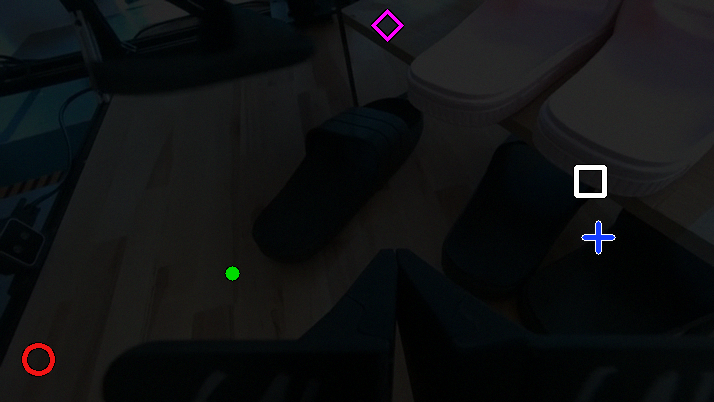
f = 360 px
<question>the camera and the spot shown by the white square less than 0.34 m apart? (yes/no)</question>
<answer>yes</answer>
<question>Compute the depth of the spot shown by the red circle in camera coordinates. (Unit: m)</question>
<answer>0.331 m from the camera.</answer>
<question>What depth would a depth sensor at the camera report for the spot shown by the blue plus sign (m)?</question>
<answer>Depth: 0.313 m.</answer>
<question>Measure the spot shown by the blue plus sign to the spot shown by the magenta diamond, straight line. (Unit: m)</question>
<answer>That's roughly 0.270 m.</answer>
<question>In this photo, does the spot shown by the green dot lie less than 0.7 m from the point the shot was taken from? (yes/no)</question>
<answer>yes</answer>
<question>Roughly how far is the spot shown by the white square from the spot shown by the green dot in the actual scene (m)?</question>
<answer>Best guess: 0.316 m.</answer>
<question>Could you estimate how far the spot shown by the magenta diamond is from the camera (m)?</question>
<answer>Close to 0.342 m.</answer>
